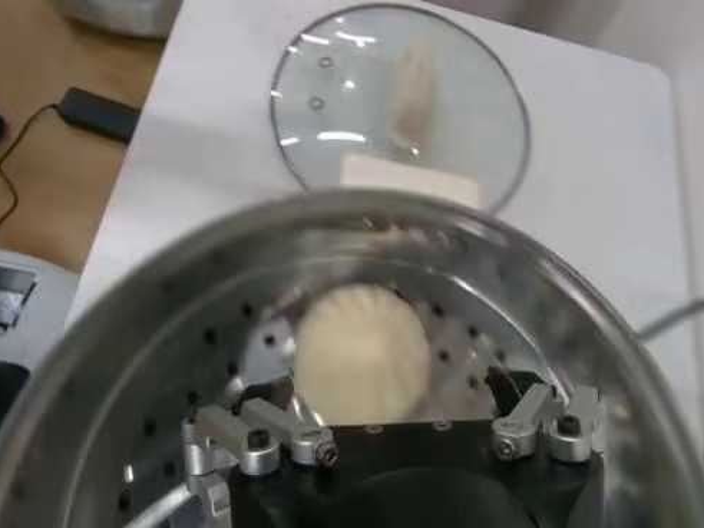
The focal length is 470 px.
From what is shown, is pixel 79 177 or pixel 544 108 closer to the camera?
pixel 544 108

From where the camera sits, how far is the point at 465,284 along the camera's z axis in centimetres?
26.6

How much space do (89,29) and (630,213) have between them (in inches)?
61.70

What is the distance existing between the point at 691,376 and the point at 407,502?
1.544 ft

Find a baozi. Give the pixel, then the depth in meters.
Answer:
[363, 352], 0.235 meters

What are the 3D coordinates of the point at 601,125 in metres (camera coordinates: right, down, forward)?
(0.287, -0.159, 0.535)

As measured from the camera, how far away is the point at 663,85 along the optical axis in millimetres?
564

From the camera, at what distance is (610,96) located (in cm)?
54.9

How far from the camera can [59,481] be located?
0.655 feet

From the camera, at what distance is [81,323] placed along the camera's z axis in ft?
0.624

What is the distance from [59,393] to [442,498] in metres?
0.150

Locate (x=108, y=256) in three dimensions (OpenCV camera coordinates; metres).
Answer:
(-0.215, -0.007, 0.422)

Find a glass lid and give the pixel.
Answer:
(399,99)

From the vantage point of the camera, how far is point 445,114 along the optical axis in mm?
519

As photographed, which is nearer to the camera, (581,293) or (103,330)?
(103,330)

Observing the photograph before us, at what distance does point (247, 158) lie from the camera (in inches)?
18.64

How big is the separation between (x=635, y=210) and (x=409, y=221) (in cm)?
39.4

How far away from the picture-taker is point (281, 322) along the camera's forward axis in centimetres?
26.8
